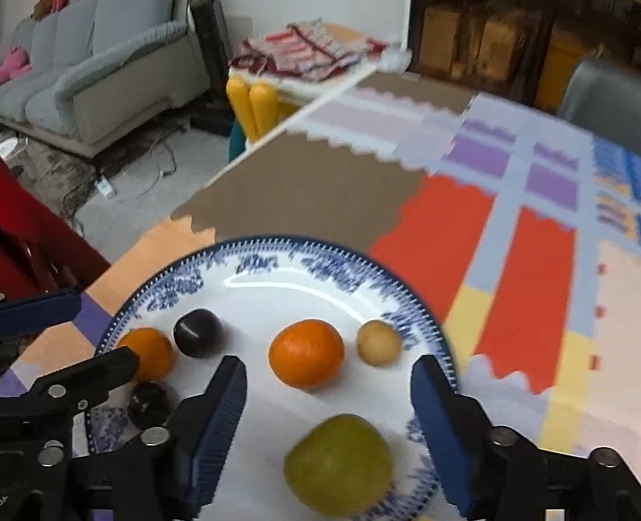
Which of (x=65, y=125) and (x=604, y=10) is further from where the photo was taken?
(x=65, y=125)

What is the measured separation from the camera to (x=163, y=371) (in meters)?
0.199

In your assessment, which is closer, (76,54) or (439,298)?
(439,298)

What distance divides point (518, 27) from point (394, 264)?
112.8 centimetres

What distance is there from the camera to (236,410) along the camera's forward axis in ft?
0.351

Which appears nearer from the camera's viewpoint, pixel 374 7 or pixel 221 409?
pixel 221 409

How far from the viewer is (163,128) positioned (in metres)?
1.915

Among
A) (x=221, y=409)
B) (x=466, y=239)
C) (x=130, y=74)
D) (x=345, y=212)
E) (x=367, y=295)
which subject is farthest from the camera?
(x=130, y=74)

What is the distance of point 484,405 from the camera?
0.195 meters

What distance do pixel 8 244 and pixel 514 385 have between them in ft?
1.725

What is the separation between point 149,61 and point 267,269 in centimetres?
174.4

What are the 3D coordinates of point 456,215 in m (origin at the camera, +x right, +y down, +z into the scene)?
(0.116, -0.039, 0.306)

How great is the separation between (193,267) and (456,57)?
1.205m

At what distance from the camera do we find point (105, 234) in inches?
53.57

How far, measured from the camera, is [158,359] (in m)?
0.195

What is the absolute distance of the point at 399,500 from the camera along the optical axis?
0.154 metres

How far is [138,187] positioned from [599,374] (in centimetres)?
175.2

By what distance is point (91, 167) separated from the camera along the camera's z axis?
1.697m

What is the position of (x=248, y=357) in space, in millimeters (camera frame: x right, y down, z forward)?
(-44, 58, 219)

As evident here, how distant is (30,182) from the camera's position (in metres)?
1.119

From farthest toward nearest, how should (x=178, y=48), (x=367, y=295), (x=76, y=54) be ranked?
(x=76, y=54)
(x=178, y=48)
(x=367, y=295)

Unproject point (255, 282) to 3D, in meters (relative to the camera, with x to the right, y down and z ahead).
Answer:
(-0.044, 0.015, 0.252)

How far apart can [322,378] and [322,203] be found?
6.71 inches
